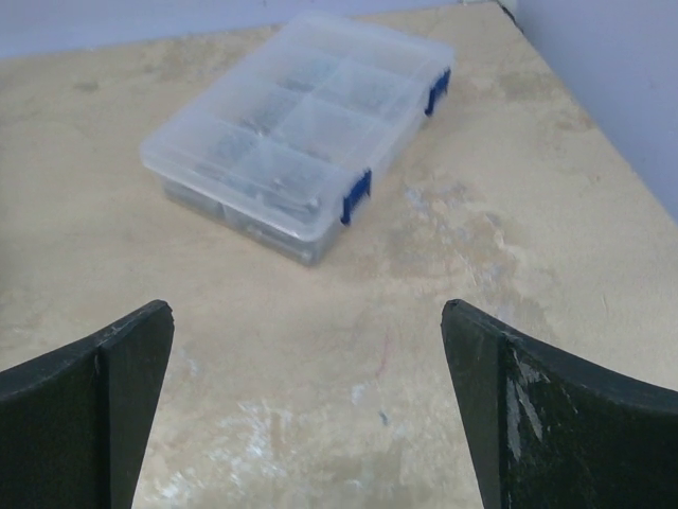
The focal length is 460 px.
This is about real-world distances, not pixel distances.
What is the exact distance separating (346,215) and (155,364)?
15.5cm

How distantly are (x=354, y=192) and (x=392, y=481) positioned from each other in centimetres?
14.9

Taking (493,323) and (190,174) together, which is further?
(190,174)

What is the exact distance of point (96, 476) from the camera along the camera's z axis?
0.094 metres

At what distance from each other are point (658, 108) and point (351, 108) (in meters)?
0.223

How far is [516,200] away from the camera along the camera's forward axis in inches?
12.30

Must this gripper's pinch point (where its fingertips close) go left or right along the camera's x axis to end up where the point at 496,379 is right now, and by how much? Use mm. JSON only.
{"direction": "right", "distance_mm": 47}

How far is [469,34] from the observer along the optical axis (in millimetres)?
443

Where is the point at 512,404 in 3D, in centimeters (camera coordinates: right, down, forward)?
(3.7, 3.2, 10.1)

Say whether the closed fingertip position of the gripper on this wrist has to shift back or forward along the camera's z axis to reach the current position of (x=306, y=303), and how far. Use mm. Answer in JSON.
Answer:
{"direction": "forward", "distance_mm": 114}

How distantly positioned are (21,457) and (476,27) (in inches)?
19.42

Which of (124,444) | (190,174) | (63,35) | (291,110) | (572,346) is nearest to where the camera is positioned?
(124,444)

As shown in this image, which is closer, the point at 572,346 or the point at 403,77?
the point at 572,346

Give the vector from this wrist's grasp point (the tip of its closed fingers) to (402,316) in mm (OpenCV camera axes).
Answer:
(45, 17, 110)

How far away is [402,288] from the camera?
0.270 meters

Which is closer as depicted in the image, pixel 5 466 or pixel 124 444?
pixel 5 466

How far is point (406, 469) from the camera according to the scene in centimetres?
21.0

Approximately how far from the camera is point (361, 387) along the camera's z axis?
0.767 feet

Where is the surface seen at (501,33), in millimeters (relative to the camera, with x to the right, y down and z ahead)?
(153, -208, 444)

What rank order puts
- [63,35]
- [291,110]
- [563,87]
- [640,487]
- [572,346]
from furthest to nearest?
[63,35]
[563,87]
[291,110]
[572,346]
[640,487]

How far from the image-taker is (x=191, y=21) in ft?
1.530

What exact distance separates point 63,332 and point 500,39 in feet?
1.422

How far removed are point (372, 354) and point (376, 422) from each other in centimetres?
3.6

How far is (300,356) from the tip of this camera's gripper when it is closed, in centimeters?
10.2

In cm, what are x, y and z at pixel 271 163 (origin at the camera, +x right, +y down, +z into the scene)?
(-4.1, -5.4, 27.6)

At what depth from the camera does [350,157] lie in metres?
0.276

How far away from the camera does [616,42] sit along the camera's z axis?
0.375 meters
